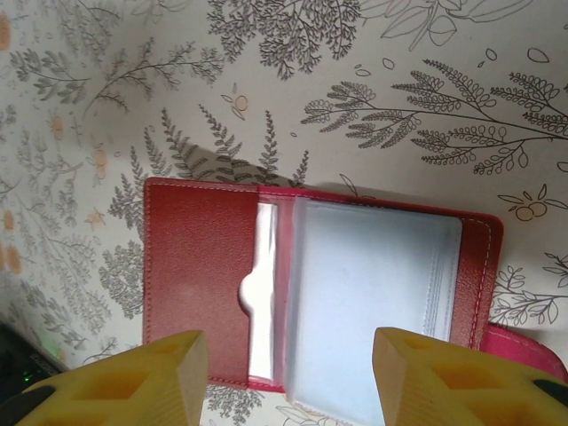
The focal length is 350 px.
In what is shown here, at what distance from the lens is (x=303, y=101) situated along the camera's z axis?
0.154m

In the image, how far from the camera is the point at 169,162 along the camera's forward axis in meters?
0.202

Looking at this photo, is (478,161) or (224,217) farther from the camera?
(224,217)

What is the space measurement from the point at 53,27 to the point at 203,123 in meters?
0.159

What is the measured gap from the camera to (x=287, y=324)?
16.3 cm

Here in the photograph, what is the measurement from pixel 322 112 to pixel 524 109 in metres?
0.073

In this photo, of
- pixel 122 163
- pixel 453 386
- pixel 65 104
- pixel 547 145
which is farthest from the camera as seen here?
pixel 65 104

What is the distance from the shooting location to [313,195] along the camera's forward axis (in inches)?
6.04

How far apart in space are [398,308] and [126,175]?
0.184 m

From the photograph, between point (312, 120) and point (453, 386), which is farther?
point (312, 120)

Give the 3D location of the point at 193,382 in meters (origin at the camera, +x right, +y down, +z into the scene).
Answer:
(-0.022, 0.040, 0.080)

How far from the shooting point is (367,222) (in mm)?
138

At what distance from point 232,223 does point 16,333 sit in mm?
337

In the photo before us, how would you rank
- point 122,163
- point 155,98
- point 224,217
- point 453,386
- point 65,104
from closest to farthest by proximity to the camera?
point 453,386 → point 224,217 → point 155,98 → point 122,163 → point 65,104

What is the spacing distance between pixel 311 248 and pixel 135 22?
0.554 feet

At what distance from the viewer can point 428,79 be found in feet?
0.415

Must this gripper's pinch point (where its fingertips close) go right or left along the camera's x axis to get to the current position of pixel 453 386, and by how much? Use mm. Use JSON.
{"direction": "right", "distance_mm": 34}

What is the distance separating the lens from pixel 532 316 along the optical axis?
120 millimetres

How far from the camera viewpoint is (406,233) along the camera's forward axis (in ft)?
0.430

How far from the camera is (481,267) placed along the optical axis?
123 mm

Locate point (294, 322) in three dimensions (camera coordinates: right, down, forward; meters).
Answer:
(0.004, 0.051, 0.160)

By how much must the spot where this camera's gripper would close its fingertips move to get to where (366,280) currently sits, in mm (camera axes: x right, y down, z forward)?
(31, -9, 46)

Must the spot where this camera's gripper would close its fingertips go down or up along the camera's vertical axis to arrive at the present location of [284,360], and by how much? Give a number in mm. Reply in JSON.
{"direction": "down", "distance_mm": 37}

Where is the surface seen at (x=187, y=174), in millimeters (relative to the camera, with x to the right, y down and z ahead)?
(-56, -22, 196)

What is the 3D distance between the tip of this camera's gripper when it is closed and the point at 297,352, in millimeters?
74

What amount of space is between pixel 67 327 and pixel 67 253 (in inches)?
2.77
